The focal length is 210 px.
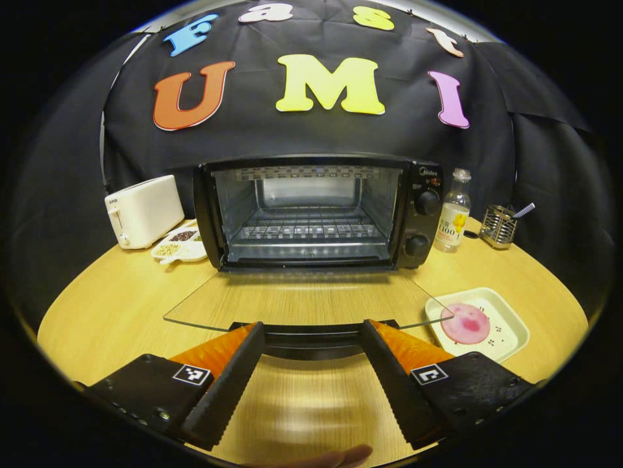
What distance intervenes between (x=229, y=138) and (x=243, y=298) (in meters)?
0.509

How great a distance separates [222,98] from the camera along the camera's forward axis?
46.1 cm

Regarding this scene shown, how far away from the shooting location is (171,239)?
0.400 meters

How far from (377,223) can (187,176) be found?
0.570 m

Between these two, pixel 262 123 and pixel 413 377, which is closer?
pixel 413 377

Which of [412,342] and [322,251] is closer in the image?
[412,342]

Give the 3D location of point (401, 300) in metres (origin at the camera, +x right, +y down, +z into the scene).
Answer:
(0.117, 0.098, 0.239)

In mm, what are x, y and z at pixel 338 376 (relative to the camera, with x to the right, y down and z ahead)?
(25, 152, 152)

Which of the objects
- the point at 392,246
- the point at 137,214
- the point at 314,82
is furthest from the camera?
the point at 314,82

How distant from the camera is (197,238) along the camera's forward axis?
1.348 ft

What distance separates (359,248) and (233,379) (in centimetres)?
25.4

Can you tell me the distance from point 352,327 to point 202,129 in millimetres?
675

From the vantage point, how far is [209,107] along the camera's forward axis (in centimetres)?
46.9

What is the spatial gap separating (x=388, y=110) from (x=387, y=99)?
1.91 inches

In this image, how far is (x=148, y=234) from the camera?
37.2 centimetres

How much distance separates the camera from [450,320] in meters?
0.189

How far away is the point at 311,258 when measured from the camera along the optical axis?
11.33 inches

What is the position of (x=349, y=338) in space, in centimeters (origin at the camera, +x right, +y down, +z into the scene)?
(2.9, 9.2, 14.1)

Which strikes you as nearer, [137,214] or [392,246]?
[392,246]

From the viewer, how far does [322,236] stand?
1.070ft

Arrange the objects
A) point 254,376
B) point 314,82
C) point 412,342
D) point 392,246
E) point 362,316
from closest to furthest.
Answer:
1. point 412,342
2. point 254,376
3. point 362,316
4. point 392,246
5. point 314,82

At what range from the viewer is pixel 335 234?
0.328 metres

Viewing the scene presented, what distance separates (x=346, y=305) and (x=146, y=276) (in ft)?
1.172
